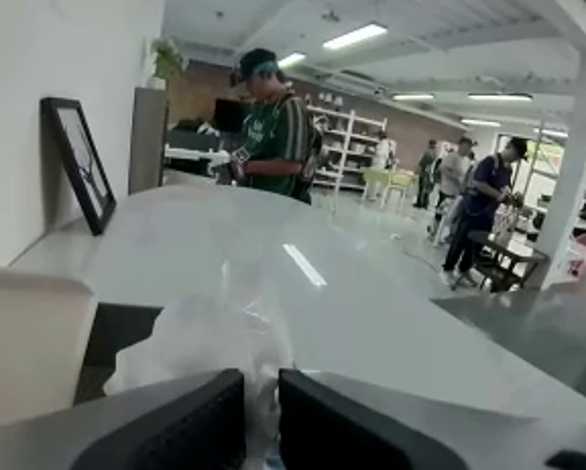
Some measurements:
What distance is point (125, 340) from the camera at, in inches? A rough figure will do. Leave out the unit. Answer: 7
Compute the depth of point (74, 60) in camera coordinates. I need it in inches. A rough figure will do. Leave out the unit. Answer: 15
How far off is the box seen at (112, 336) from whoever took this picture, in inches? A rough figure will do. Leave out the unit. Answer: 7
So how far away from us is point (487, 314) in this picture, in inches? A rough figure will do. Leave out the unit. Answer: 88
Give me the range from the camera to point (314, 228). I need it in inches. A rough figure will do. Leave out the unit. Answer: 26
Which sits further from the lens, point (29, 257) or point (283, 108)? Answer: point (283, 108)
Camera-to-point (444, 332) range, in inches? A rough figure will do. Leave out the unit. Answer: 14
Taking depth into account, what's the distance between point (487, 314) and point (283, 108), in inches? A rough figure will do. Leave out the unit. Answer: 86
